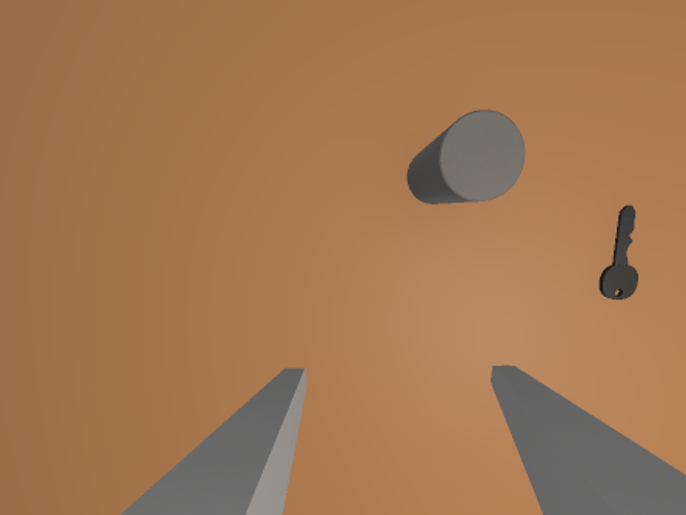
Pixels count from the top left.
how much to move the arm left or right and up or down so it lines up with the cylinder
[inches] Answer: Right: 0.8 inches / up: 2.7 inches
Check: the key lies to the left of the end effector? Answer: Nope
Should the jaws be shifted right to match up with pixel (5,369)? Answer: Nope
